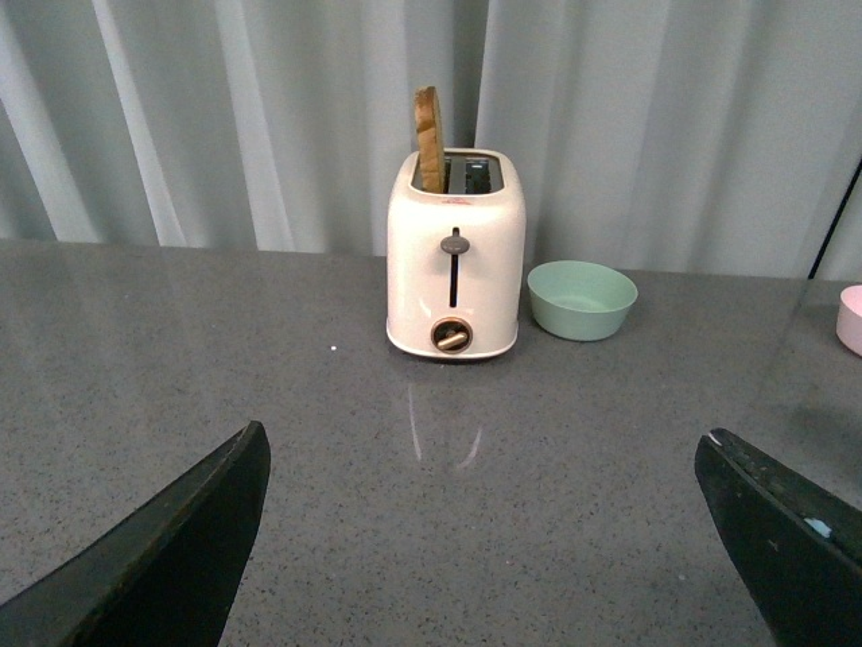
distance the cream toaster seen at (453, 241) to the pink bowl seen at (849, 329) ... 45.8 cm.
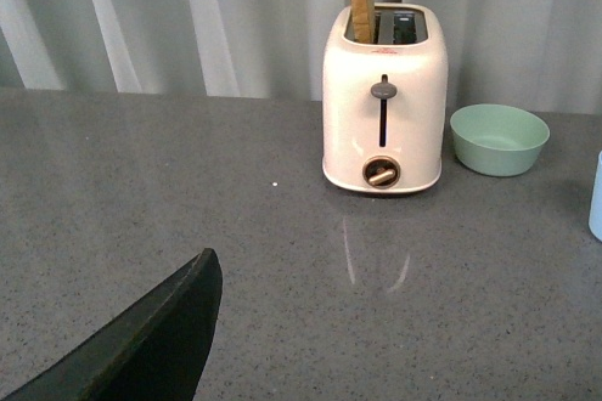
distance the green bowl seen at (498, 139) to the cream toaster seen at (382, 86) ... 26.2 cm.
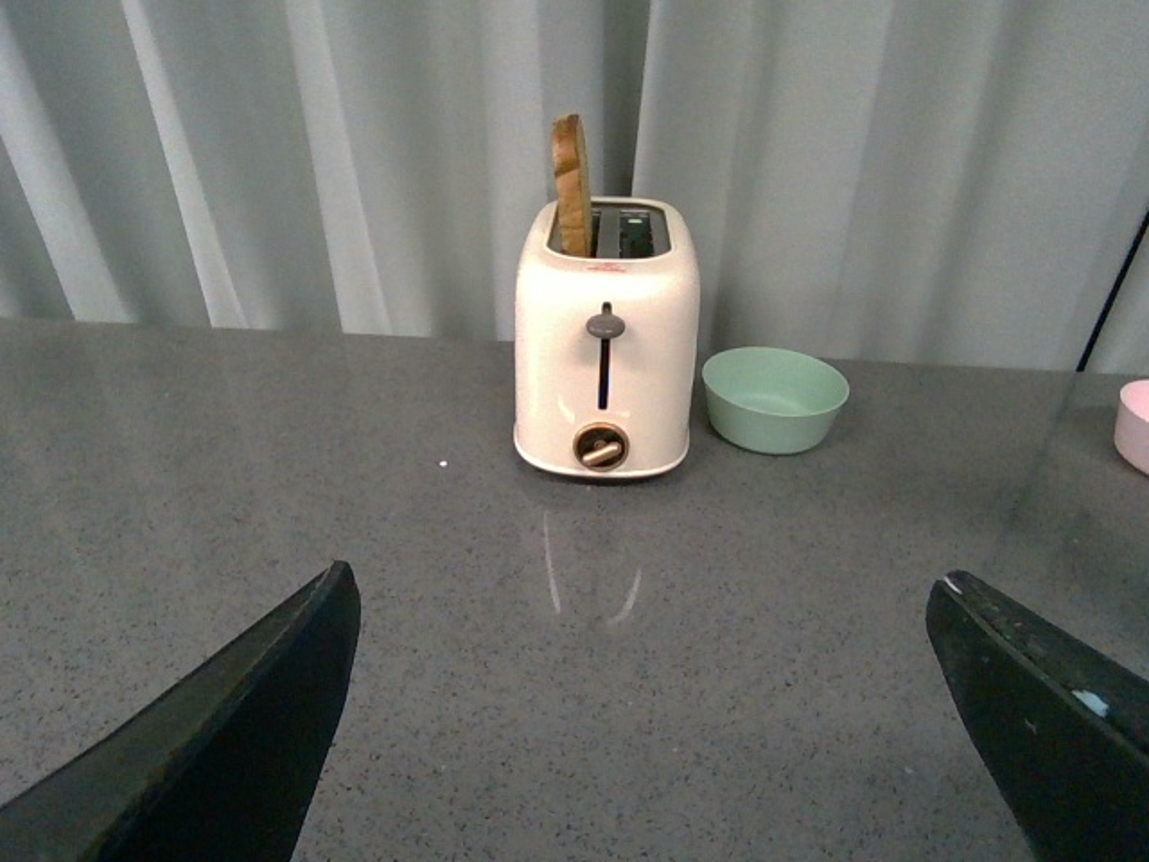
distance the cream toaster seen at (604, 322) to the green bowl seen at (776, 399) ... 26.5 cm.
